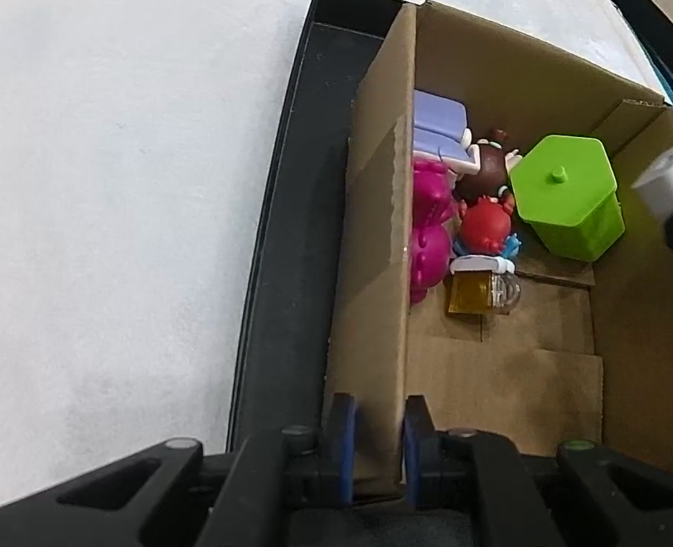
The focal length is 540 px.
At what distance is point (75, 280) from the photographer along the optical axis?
0.23 m

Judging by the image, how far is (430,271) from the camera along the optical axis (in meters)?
0.24

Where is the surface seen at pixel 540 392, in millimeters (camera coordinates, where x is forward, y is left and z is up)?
(260, -106, -62)

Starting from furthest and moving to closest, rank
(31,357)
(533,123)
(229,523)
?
(533,123) > (31,357) > (229,523)

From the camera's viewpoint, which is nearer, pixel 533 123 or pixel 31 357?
pixel 31 357

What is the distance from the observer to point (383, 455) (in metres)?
0.14

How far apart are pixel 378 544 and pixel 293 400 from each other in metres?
0.08

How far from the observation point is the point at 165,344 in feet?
0.78

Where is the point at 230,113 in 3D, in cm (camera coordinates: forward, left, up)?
(29.1, 6.1, 9.1)

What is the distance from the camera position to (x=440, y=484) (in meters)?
0.09

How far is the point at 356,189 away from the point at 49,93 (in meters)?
0.19

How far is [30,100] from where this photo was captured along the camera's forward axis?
0.860 feet

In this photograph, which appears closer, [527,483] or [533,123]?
[527,483]

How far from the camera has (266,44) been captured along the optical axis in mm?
318

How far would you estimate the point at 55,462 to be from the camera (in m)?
0.20

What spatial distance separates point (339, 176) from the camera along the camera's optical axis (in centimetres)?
29.3

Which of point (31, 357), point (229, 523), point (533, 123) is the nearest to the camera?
point (229, 523)

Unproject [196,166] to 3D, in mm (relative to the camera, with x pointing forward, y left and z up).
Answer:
(274, 74, 56)

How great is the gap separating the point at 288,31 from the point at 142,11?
0.10 meters

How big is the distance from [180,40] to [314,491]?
0.29 metres

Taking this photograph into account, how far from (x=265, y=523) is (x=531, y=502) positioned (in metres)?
0.04

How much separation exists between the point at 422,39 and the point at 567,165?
0.10m

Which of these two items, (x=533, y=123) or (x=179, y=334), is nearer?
(x=179, y=334)
